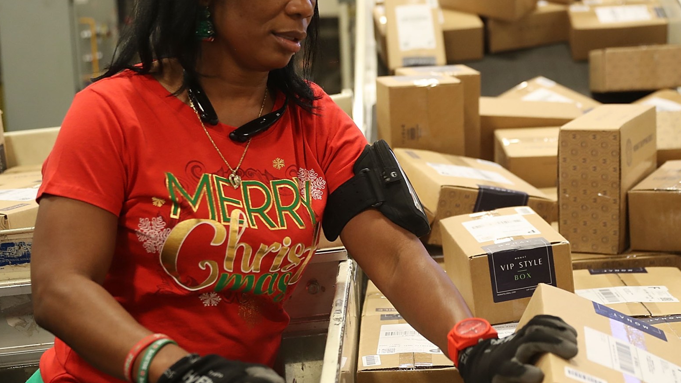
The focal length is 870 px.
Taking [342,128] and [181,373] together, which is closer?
[181,373]

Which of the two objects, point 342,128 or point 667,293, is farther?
point 667,293

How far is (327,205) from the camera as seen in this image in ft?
5.61

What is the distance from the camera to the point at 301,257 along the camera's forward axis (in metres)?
1.63

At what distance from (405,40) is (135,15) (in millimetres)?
2512

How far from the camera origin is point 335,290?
6.70ft

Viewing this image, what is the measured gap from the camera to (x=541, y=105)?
3.52 metres

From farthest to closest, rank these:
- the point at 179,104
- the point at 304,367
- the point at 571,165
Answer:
the point at 571,165, the point at 304,367, the point at 179,104

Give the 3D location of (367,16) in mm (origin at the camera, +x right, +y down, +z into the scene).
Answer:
(137, -879, 4412)

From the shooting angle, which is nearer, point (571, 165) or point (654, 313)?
point (654, 313)

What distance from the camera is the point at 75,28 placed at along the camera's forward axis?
17.1 ft

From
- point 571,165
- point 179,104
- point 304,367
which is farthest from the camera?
point 571,165

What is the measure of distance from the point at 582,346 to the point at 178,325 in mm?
685

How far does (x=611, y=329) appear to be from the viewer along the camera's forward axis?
1464 millimetres

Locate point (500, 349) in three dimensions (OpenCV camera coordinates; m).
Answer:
(0.26, 0.25, 1.39)

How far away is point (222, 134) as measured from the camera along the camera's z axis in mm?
1569

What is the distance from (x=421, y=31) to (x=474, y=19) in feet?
1.32

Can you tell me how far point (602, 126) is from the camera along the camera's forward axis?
2545mm

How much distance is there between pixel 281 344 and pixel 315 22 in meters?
0.70

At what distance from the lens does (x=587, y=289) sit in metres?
2.36

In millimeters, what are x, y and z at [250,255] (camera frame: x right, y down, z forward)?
(-154, 111, 1529)

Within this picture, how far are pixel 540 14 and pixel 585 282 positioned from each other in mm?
2346

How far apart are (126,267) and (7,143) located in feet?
5.42
